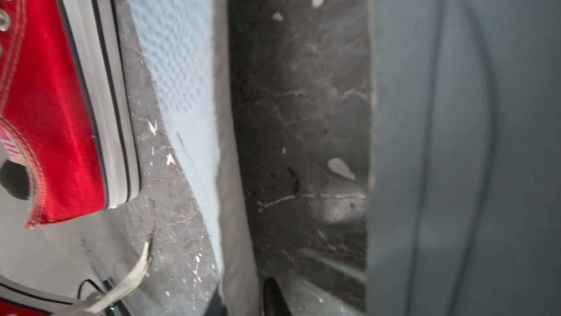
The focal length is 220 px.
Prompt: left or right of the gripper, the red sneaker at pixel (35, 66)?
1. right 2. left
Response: 2. left

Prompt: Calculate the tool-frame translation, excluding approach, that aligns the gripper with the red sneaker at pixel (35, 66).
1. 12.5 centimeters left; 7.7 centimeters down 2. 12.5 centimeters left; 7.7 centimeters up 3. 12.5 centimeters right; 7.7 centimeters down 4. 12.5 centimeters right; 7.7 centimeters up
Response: 2. 12.5 centimeters left; 7.7 centimeters up

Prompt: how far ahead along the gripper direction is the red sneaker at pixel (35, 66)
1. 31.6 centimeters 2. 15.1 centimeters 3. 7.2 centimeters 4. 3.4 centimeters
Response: 3. 7.2 centimeters

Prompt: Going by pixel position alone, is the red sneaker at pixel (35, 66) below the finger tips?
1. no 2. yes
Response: 1. no

